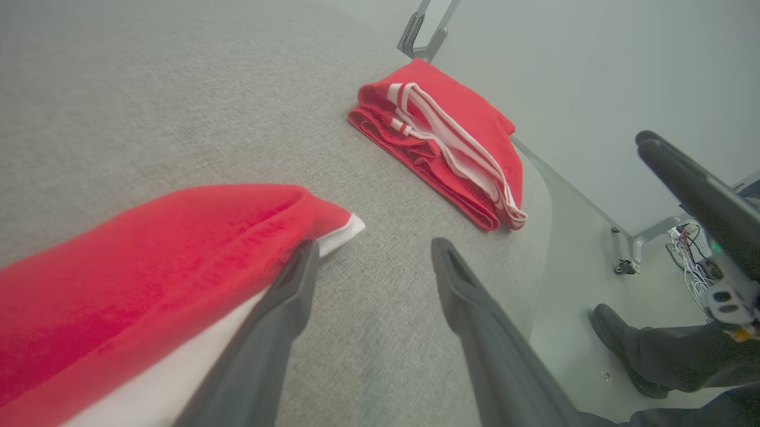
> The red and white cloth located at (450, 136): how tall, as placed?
around 0.047 metres
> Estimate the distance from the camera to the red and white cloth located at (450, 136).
around 0.243 metres
